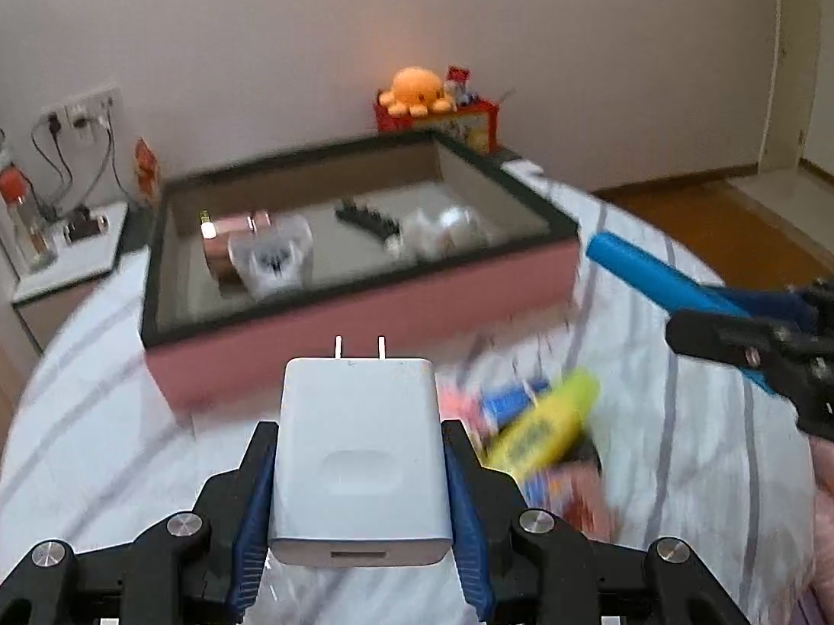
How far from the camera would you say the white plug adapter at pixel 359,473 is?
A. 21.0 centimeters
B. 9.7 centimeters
B.
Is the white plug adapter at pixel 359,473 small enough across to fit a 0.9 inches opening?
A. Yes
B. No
B.
